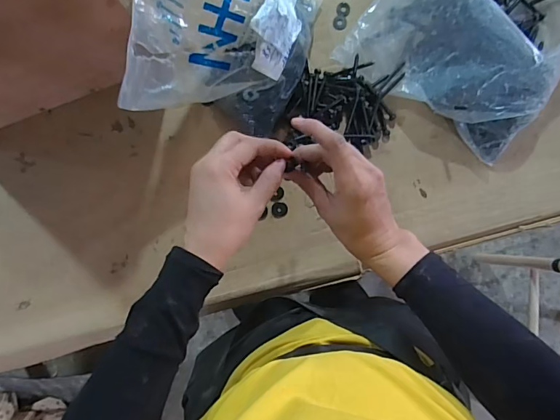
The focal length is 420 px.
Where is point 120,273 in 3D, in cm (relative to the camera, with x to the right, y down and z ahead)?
(-21.5, 8.6, 56.9)

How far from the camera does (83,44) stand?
18.76 inches

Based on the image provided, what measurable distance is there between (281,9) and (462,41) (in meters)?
0.228

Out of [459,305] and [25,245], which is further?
[25,245]

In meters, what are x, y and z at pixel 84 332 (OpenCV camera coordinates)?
(-0.262, 0.164, 0.564)

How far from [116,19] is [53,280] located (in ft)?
1.135

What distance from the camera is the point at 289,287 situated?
560 millimetres

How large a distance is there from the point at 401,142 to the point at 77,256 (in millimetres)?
464

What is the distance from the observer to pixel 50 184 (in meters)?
0.581

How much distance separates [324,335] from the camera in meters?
0.398

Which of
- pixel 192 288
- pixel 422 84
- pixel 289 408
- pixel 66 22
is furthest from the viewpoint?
pixel 422 84

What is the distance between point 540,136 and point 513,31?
0.158 meters

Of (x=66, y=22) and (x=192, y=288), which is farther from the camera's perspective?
(x=66, y=22)

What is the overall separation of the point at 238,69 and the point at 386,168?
23.5 centimetres

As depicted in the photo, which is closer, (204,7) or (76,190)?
(204,7)

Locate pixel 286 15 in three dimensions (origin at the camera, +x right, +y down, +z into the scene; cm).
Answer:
(0.8, -22.3, 48.4)

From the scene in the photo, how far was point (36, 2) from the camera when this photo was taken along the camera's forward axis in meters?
0.392

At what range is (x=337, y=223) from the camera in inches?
16.28

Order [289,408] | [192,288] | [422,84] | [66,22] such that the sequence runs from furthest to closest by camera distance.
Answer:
1. [422,84]
2. [66,22]
3. [192,288]
4. [289,408]

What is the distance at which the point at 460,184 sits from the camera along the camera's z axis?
0.564 metres

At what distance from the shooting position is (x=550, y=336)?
4.178ft

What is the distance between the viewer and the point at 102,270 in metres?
0.566

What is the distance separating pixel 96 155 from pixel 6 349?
0.914 feet
